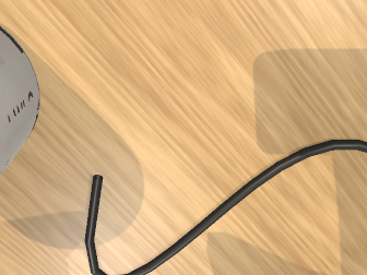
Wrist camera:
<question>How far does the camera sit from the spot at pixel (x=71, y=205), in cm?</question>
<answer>18.4 cm.</answer>
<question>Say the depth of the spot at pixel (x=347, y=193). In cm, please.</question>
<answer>18.7 cm.</answer>
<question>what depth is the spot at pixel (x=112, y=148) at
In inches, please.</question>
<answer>6.8 in.</answer>
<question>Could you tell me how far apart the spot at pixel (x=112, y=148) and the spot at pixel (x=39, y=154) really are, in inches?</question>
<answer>1.3 in.</answer>
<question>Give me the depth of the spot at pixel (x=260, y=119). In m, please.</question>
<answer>0.170 m.</answer>
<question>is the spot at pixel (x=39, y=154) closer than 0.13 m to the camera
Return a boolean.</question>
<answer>False</answer>
